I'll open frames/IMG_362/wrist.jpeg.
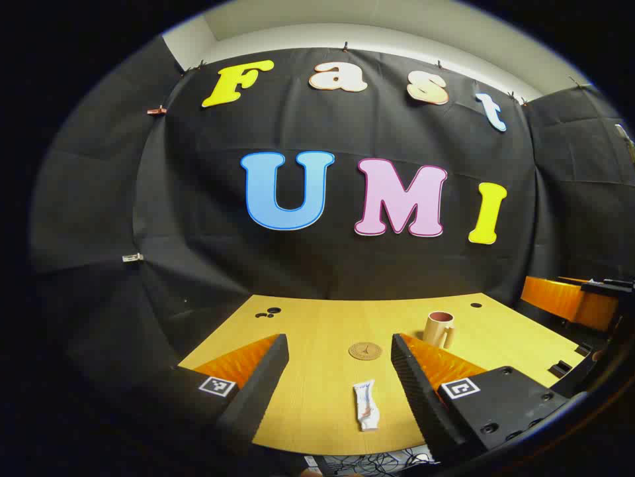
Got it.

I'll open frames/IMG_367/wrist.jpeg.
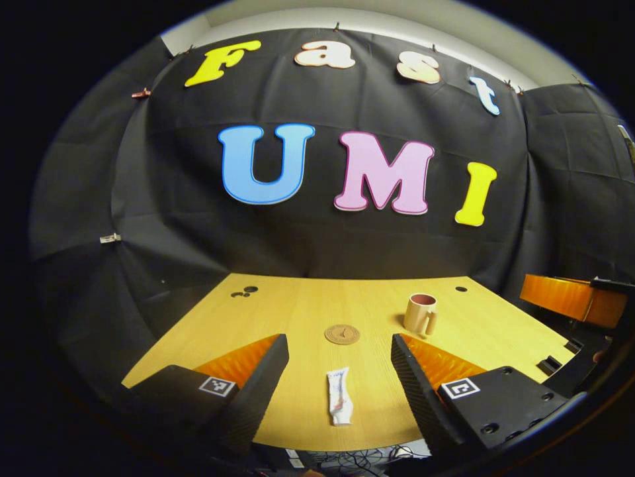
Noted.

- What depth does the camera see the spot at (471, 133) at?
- 60.7 cm
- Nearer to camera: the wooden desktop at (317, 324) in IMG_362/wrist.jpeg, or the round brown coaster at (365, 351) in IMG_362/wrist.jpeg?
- the round brown coaster
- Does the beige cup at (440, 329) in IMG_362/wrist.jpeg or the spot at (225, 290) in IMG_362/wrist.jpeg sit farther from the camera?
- the spot at (225, 290) in IMG_362/wrist.jpeg
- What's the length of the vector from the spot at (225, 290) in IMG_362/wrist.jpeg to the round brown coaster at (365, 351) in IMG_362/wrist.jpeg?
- 60.4 cm
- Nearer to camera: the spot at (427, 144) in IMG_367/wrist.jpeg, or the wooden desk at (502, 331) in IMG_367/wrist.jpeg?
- the wooden desk at (502, 331) in IMG_367/wrist.jpeg
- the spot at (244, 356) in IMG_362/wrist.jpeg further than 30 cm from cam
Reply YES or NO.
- NO
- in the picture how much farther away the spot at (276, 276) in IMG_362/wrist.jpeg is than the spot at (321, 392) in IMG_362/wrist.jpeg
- 48.2 cm
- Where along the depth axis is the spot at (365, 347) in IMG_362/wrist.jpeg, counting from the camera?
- 48.6 cm
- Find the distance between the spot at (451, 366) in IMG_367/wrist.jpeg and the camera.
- 7.8 cm
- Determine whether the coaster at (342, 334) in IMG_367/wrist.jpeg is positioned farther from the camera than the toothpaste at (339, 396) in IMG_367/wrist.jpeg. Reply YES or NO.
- YES
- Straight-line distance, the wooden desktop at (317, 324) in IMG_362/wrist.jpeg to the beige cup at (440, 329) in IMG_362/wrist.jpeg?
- 37.0 cm
